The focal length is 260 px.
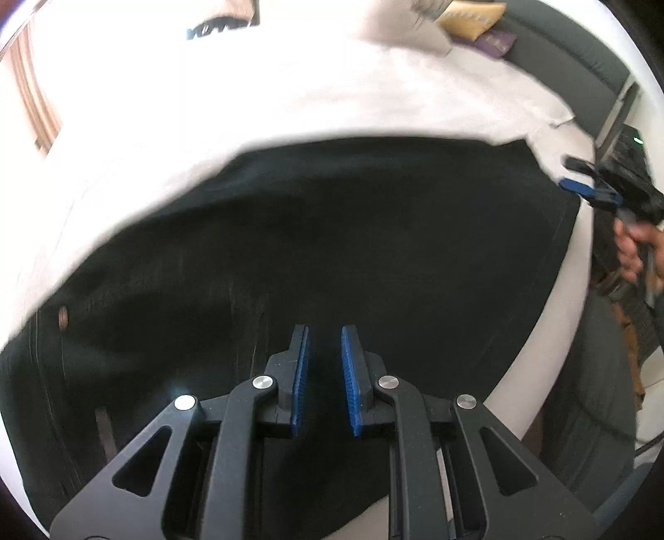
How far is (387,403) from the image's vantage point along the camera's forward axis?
0.07 m

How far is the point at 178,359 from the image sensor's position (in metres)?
0.15

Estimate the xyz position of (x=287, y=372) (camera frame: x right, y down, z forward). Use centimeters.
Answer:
(-1.5, 3.7, 8.7)

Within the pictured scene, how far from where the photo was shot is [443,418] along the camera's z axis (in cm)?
6.5

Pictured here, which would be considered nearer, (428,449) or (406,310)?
(428,449)

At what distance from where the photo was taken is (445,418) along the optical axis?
2.55 inches

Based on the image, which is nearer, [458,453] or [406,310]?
[458,453]

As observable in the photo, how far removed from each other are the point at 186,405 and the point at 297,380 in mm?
39

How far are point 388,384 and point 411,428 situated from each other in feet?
0.07

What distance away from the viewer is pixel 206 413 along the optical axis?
65 mm

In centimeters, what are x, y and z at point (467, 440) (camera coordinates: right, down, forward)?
(3.8, 4.7, 5.1)

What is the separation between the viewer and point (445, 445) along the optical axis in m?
0.06

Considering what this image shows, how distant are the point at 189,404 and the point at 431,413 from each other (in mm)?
77

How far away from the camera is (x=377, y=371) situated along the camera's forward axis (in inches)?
3.47

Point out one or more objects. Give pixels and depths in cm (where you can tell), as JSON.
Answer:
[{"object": "yellow cushion", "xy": [468, 18]}, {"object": "small round button", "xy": [62, 317]}, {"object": "black pants", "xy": [352, 249], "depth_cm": 19.9}, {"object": "white bed", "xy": [290, 96]}]

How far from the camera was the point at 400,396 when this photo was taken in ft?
0.23

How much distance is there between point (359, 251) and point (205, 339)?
0.441 ft
